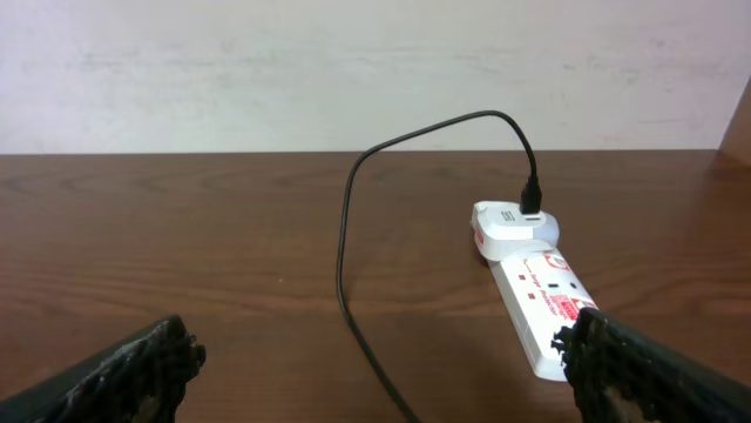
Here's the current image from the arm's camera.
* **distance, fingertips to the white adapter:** 24.9 cm
